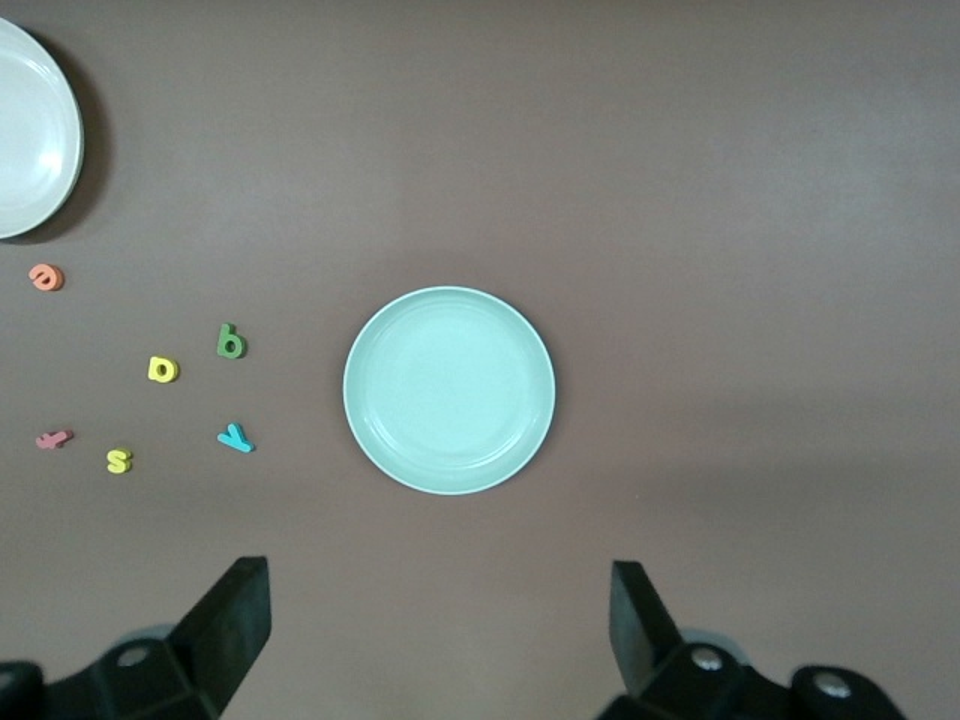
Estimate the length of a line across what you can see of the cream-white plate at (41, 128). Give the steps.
Actual size ~ 15.4 cm
Edge pixels: (41, 47), (41, 222)
Size in pixels = 222 - 47 = 175 px
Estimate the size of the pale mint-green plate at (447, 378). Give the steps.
Actual size ~ 19.7 cm
Edge pixels: (344, 390), (554, 390)
Size in pixels = 554 - 344 = 210 px
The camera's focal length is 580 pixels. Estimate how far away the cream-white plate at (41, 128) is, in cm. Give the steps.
Distance = focal length * actual size / size in pixels = 580 * 15.4 / 175 = 51.0 cm
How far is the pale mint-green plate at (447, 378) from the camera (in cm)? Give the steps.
Distance = focal length * actual size / size in pixels = 580 * 19.7 / 210 = 54.4 cm
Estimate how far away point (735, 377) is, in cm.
55.4
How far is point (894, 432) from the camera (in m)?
0.555
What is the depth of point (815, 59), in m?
0.511
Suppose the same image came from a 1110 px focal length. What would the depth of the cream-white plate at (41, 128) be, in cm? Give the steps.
Distance = focal length * actual size / size in pixels = 1110 * 15.4 / 175 = 97.7 cm
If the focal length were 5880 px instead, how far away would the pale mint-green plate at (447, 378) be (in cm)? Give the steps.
Distance = focal length * actual size / size in pixels = 5880 * 19.7 / 210 = 551.6 cm
